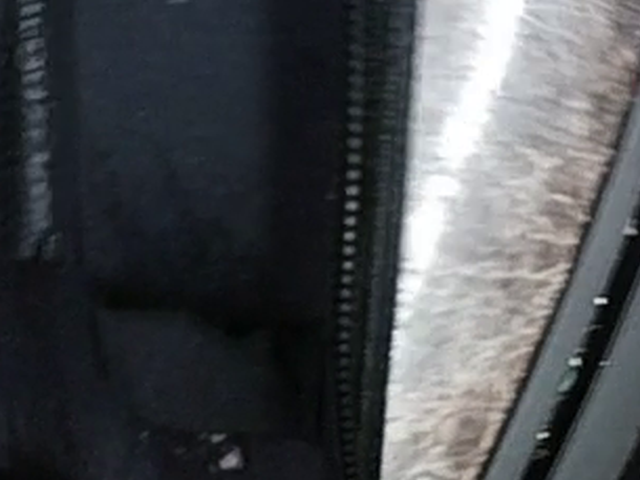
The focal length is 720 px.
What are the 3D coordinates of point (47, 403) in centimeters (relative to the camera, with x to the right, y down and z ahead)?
(-5.0, 3.0, 12.4)

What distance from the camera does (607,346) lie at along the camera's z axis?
16.3cm

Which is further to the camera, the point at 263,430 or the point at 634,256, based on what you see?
the point at 634,256

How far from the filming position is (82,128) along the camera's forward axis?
0.118 meters

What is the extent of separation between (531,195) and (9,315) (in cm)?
10.9

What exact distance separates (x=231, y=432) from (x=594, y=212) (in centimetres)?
9.3

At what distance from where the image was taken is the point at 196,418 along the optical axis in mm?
122

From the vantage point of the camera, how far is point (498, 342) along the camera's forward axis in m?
0.160

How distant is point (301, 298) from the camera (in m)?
0.119

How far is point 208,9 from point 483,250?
0.078 m

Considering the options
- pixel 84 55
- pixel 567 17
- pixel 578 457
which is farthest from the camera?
pixel 578 457

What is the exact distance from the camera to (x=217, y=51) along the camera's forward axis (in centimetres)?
11.8

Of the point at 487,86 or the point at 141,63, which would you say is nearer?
the point at 141,63

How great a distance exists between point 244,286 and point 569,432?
0.319 feet

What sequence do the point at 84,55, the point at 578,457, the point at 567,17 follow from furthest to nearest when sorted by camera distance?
the point at 578,457
the point at 567,17
the point at 84,55

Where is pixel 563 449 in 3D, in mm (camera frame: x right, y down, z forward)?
(61, 53, 169)

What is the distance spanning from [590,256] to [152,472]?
0.105 meters

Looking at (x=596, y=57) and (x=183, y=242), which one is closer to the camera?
(x=183, y=242)

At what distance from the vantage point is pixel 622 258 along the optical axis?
0.158 m

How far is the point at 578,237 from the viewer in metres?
0.155

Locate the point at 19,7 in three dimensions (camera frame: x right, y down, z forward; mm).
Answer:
(-54, -41, 117)

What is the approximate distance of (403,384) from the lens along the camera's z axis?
0.160 m

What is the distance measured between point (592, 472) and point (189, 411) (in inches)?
4.34
